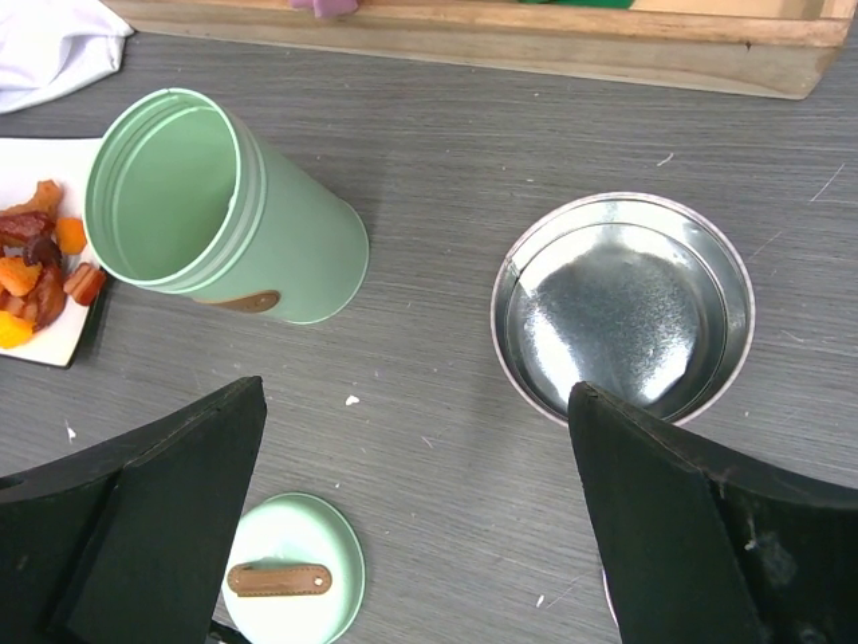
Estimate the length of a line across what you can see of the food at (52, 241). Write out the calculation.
Real size ≈ 13.2 cm
Endpoints: (52, 181), (52, 322)
Size in the image = 322 − 181 = 141 px
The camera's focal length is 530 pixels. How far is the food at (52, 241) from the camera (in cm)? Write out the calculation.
Distance = focal length × real size ÷ size in the image = 530 × 13.2 ÷ 141 = 49.6 cm
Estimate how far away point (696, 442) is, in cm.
9.7
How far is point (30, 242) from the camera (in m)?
0.445
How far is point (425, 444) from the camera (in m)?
0.370
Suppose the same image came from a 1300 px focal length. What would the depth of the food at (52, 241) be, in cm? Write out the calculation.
Distance = focal length × real size ÷ size in the image = 1300 × 13.2 ÷ 141 = 121.7 cm
